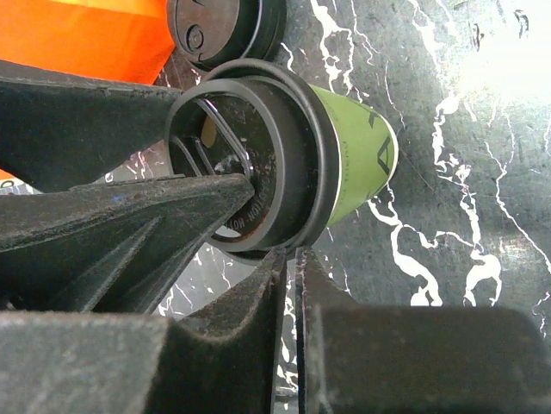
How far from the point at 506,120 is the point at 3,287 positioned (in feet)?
0.74

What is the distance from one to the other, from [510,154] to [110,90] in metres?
0.20

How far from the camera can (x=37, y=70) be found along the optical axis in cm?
14.7

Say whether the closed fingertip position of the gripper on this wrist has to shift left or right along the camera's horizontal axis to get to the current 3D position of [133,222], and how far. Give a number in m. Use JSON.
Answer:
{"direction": "left", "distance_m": 0.049}

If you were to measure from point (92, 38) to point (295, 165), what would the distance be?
0.736ft

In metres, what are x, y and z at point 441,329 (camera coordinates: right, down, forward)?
(0.015, 0.011, 0.032)

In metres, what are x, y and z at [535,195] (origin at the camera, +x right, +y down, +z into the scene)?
(0.140, -0.006, 0.188)

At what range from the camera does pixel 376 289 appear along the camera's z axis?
0.26m

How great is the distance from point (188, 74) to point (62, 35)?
99 millimetres

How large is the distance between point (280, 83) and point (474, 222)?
0.14m

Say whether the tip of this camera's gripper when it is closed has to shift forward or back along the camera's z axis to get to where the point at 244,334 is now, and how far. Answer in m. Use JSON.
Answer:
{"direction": "back", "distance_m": 0.082}

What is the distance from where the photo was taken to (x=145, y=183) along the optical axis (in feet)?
0.39

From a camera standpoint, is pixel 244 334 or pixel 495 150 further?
pixel 495 150

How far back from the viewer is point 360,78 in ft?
0.78

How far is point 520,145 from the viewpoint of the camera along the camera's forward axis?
0.19m

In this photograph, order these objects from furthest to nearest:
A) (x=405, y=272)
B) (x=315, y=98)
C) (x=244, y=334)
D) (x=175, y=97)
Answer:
(x=405, y=272) → (x=175, y=97) → (x=315, y=98) → (x=244, y=334)

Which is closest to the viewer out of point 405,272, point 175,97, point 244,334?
point 244,334

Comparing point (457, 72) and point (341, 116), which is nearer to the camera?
point (341, 116)

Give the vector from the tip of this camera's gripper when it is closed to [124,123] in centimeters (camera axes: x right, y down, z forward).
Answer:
(-6.9, -5.4, 1.5)

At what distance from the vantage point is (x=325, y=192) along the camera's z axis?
0.463 feet

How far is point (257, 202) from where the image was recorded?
0.15 meters

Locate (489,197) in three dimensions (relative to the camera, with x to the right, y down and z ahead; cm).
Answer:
(12.2, -0.5, 20.3)

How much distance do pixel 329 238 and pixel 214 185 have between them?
0.16 metres

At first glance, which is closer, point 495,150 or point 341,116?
point 341,116

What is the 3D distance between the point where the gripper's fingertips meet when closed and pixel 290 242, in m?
0.009

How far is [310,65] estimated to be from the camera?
25.9 cm

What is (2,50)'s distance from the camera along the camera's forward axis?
24.7 centimetres
